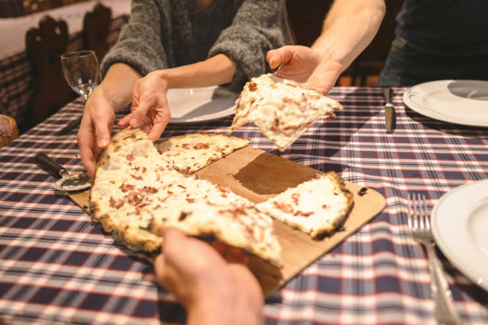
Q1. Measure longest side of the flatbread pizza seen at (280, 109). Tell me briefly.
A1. Maybe 0.170 m.

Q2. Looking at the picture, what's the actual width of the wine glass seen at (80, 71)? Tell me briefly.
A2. Somewhere near 0.068 m.

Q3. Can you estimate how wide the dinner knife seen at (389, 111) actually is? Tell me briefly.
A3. Somewhere near 0.020 m.

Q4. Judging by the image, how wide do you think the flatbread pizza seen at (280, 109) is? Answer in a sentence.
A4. I'd say 0.113 m.

